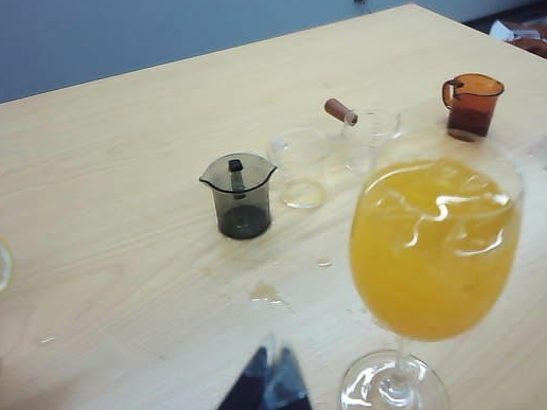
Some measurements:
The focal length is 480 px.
**Am I right that the pale yellow liquid at pixel [435, 227] is wider than 3.4 centimeters? Write 1 for yes and 0 for no.**
1

**Depth to the reddish-brown handle at pixel [450, 86], please. No need to be exact.**
In this image, the depth of the reddish-brown handle at pixel [450, 86] is roughly 61 centimeters.

**Please report the distance between the lens and the cup at pixel [471, 94]. No need to be exact.**
The depth of the cup at pixel [471, 94] is 55 centimeters.

